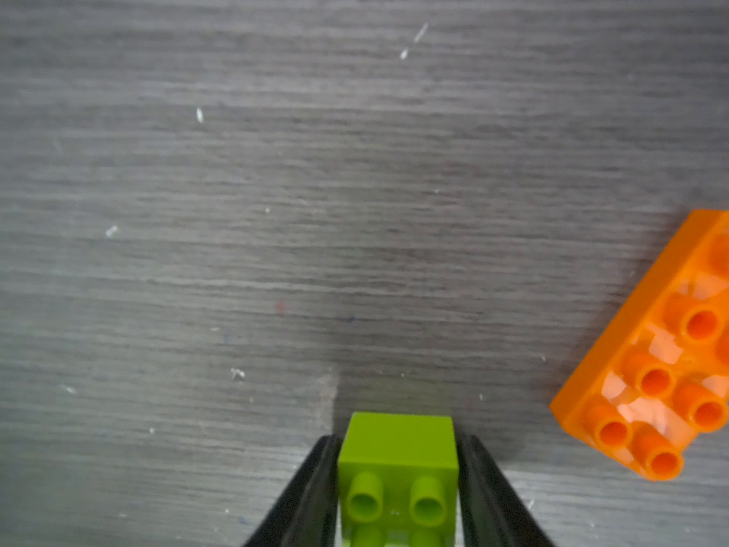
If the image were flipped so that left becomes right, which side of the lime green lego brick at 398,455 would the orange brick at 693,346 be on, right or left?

Left

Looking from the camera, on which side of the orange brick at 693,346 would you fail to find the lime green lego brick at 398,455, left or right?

Right

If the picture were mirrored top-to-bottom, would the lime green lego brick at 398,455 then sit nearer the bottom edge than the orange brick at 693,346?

No

